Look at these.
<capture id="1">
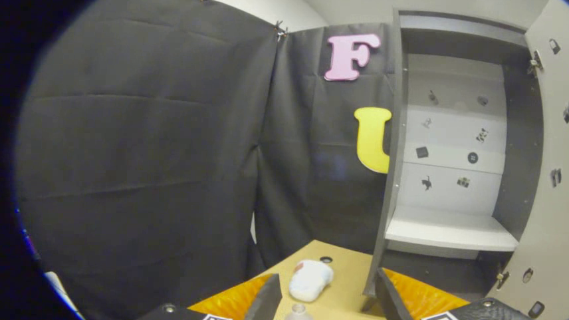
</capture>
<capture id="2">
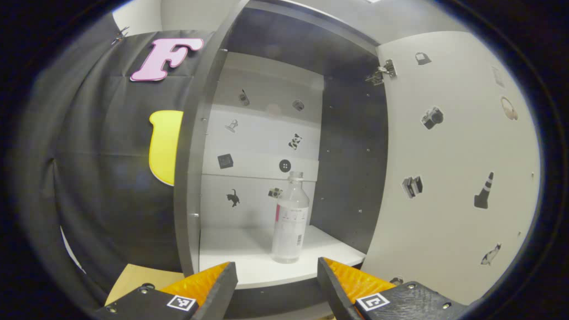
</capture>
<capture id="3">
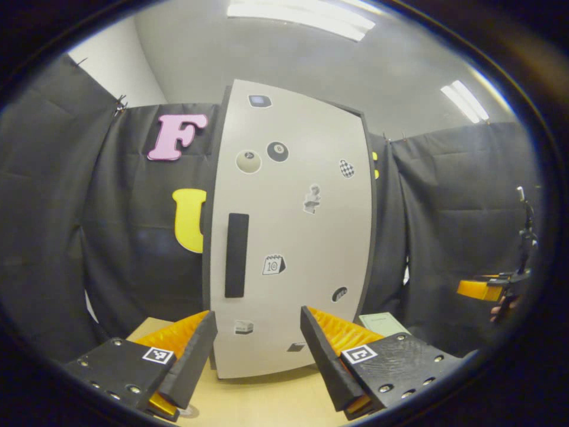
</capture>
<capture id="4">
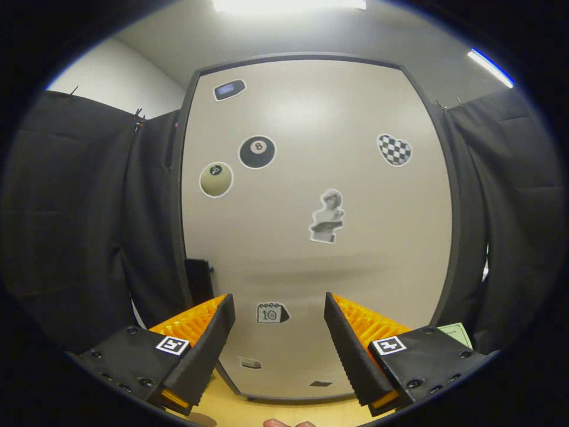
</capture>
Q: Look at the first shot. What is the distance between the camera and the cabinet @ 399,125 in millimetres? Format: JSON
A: {"value_mm": 450}
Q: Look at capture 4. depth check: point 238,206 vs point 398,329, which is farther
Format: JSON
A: {"value": "point 238,206"}
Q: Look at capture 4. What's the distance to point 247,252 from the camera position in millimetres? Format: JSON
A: {"value_mm": 218}
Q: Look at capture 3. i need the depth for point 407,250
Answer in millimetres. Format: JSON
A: {"value_mm": 1020}
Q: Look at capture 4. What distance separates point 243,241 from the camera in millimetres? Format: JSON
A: {"value_mm": 218}
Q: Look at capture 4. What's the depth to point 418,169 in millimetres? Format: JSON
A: {"value_mm": 199}
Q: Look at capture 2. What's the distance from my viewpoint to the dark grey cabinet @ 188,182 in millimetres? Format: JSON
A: {"value_mm": 191}
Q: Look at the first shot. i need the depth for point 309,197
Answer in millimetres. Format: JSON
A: {"value_mm": 1242}
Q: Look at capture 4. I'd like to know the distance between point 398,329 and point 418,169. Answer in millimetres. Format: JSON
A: {"value_mm": 218}
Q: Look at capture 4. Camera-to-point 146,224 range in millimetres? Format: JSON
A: {"value_mm": 944}
